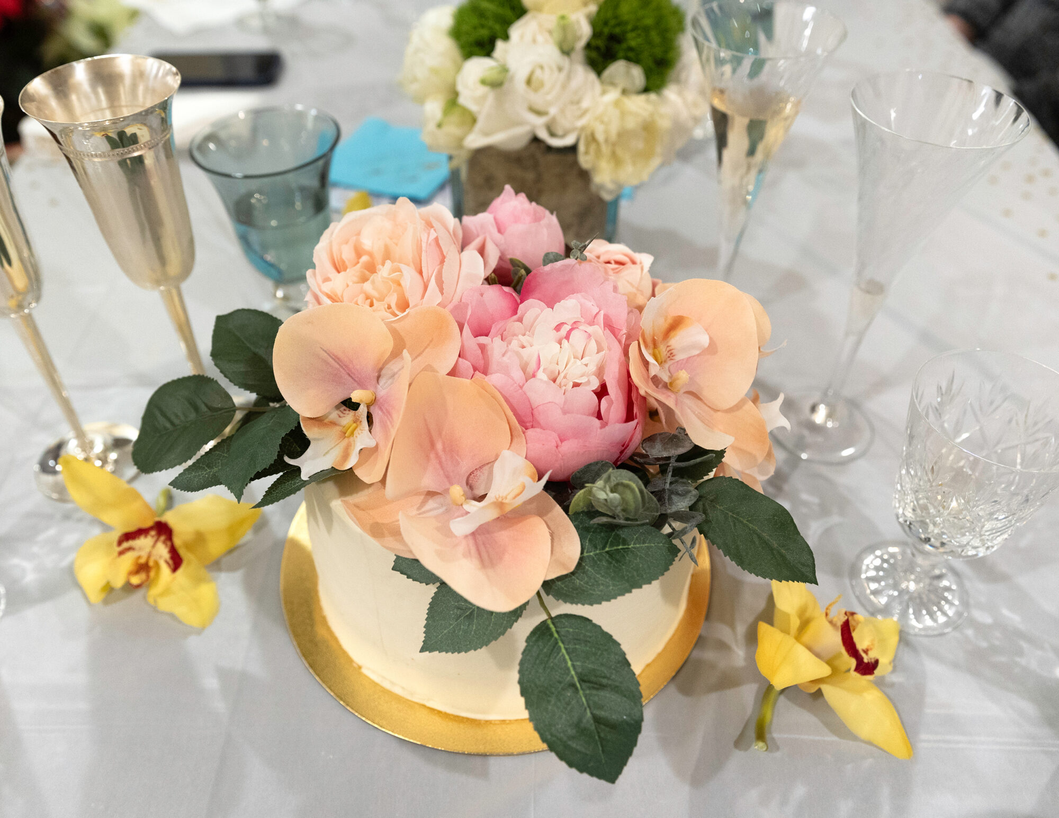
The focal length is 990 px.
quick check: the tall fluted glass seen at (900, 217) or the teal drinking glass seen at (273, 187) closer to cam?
the tall fluted glass
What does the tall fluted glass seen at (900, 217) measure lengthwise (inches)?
roughly 8 inches
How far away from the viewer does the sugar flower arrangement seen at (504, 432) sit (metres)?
roughly 0.37 metres
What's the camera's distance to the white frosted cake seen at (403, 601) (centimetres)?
roughly 42 centimetres
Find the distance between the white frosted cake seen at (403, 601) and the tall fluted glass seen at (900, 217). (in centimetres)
roughly 31 centimetres
